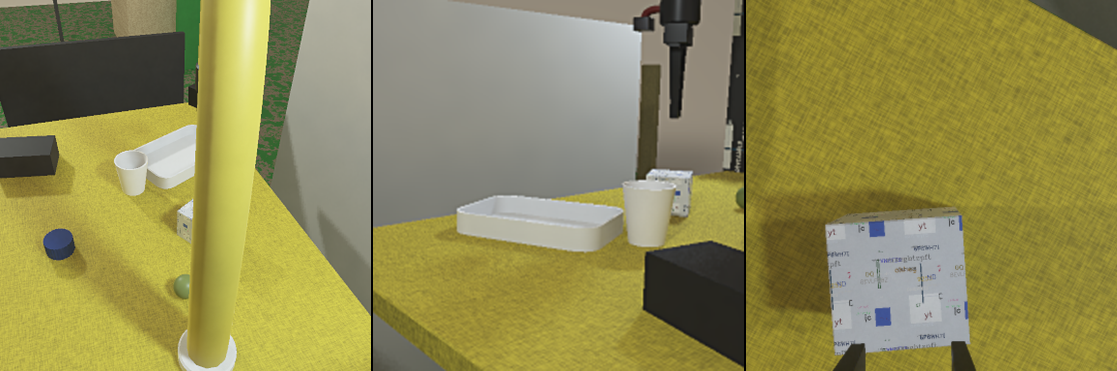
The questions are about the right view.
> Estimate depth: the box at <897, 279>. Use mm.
246 mm
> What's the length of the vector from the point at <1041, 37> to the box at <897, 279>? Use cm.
19.9 cm
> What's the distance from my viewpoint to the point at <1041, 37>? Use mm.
311 mm
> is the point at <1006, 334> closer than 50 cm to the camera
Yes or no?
yes
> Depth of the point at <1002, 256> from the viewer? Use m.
0.315 m
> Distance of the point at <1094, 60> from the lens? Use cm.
31.2 cm
